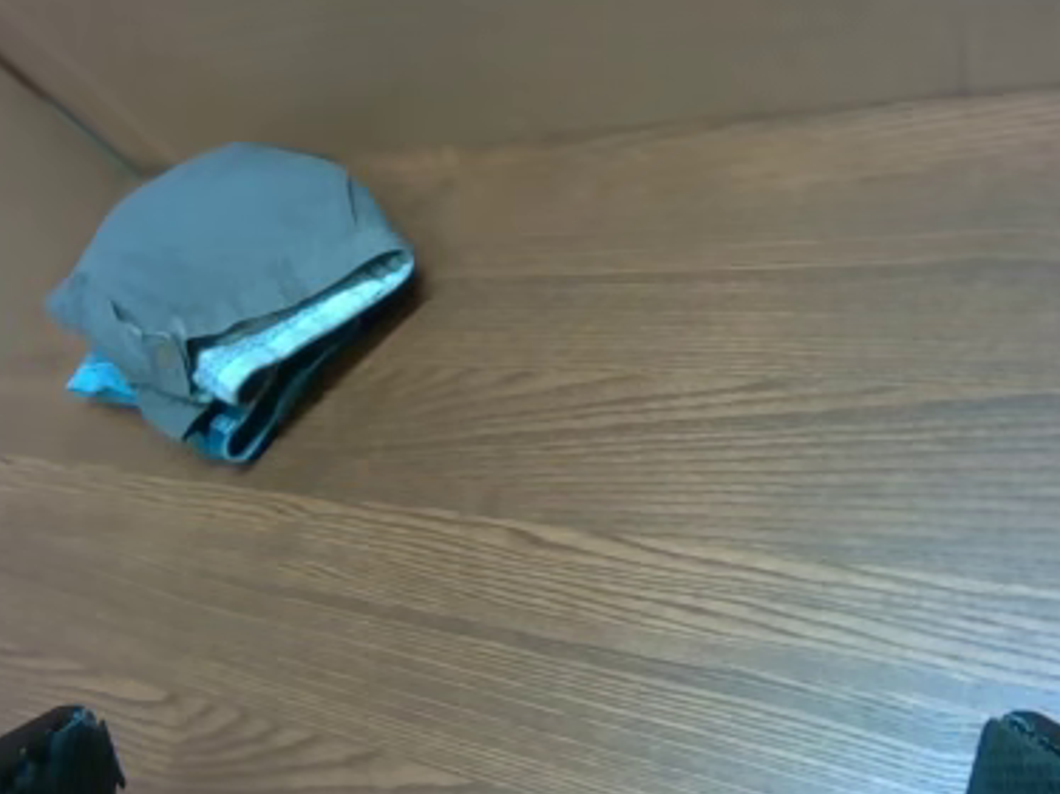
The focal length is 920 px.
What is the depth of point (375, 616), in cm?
61.9
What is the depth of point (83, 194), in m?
1.07
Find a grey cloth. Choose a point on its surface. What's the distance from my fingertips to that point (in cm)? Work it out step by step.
Where the fingertips would meet: at (539, 759), depth ≈ 9.5 cm
Grey cloth: at (250, 228), depth ≈ 77.5 cm
Ahead = object depth − fingertip depth = 77.5 − 9.5 = 68.0 cm
Right of the fingertips ≈ -24.5 cm
Down from the fingertips ≈ -19.8 cm
Total distance = √(ahead² + right² + down²) = √(68.0² + (-24.5)² + (-19.8)²) = 74.9 cm
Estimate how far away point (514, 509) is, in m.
0.62
